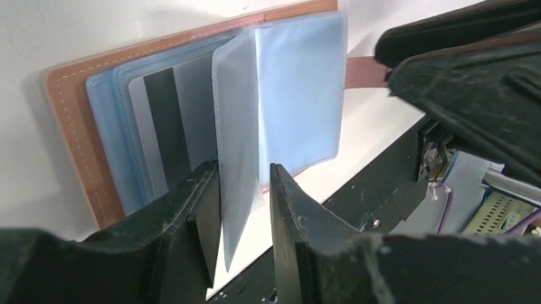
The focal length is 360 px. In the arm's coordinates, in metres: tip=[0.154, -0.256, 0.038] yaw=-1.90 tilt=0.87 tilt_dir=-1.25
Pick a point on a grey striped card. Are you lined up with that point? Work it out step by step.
Grey striped card: pixel (175, 120)
Going straight down, the gripper lands at: (227, 157)
Error right in the picture ≈ -0.018 m
Error up in the picture ≈ 0.019 m
Picture right, in the arm's axes = (cos(yaw), sin(yaw)) = (cos(-1.90), sin(-1.90)) = (-0.323, -0.946)
Picture up, in the arm's axes = (-sin(yaw), cos(yaw)) = (0.946, -0.323)
Move = error right × picture right + error up × picture up = -0.018 × (-0.323, -0.946) + 0.019 × (0.946, -0.323) = (0.024, 0.011) m
Goal = tip + move = (0.154, -0.256) + (0.024, 0.011) = (0.178, -0.245) m
Distance to move = √(0.024² + 0.011²) = 0.026 m
Lined up (within 0.02 m)? 0.026 ≥ 0.02, so no
